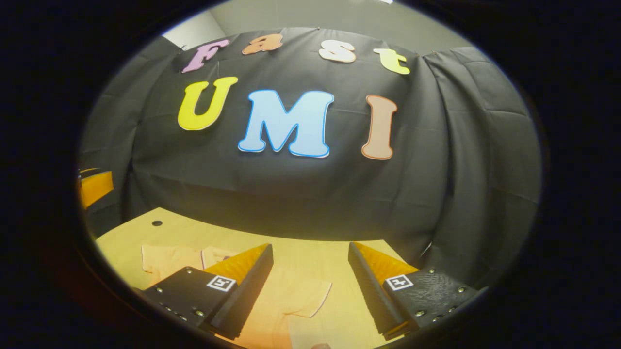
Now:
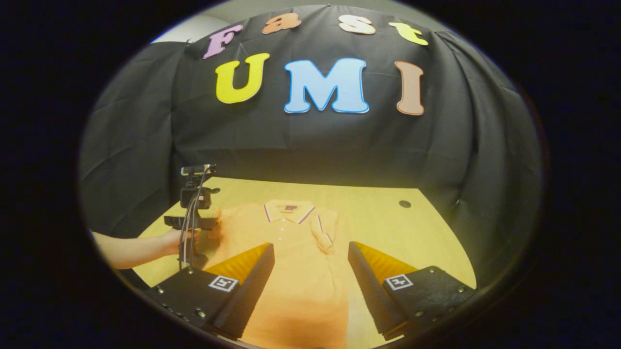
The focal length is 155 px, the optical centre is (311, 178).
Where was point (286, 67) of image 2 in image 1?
[250, 96]
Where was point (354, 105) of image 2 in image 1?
[313, 148]
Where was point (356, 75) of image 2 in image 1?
[321, 112]
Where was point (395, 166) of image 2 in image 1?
[355, 217]
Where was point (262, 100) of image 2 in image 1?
[220, 131]
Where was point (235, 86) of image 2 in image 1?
[196, 111]
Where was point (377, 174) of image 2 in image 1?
[334, 227]
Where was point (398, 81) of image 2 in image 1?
[367, 120]
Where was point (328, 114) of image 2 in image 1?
[284, 157]
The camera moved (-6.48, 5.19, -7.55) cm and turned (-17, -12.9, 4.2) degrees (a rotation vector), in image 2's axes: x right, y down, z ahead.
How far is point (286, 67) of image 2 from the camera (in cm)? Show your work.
Same point in image 1: (250, 96)
Lens distortion: too large to triangulate
Estimated depth: about 52.5 cm
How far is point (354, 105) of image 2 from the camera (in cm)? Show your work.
Same point in image 1: (313, 148)
Lens distortion: too large to triangulate
Estimated depth: about 55.9 cm
